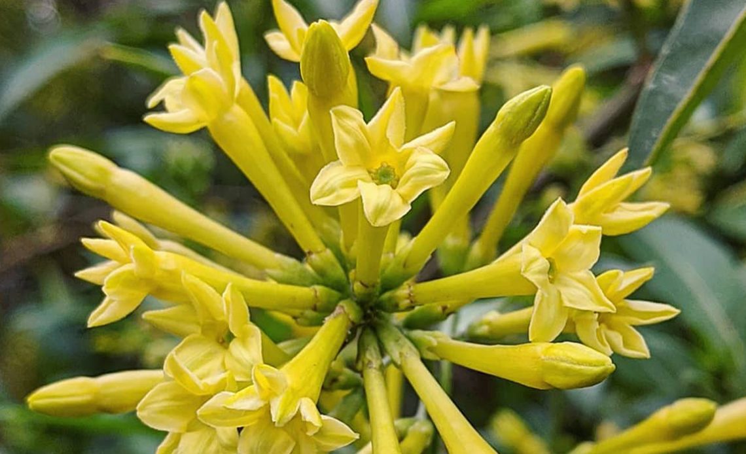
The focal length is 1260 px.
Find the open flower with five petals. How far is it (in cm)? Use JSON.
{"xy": [379, 162], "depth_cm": 8.8}
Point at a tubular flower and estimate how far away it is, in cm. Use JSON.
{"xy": [286, 401], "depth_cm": 8.3}
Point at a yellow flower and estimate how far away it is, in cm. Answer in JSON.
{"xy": [165, 279], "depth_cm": 8.8}
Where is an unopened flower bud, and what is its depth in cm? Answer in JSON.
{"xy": [521, 361], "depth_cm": 8.7}
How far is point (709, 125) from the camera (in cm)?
13.8
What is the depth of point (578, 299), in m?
0.08
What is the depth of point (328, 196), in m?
0.08
